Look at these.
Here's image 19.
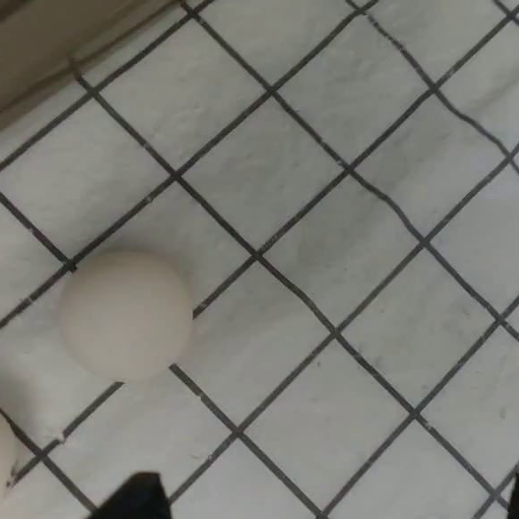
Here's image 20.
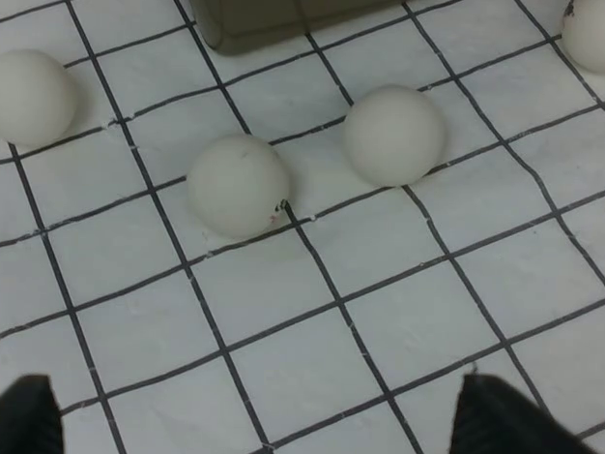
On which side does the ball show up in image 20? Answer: Right
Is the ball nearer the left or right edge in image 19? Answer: Left
